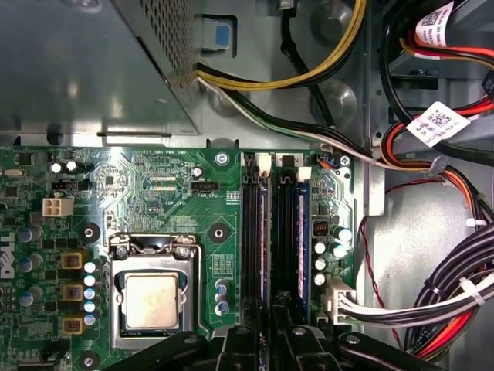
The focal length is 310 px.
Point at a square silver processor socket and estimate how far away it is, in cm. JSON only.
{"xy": [150, 305], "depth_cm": 17.2}
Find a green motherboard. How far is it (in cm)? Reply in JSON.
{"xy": [105, 227], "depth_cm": 17.6}
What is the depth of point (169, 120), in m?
0.145
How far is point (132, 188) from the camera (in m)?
0.177
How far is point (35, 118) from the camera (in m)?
0.143
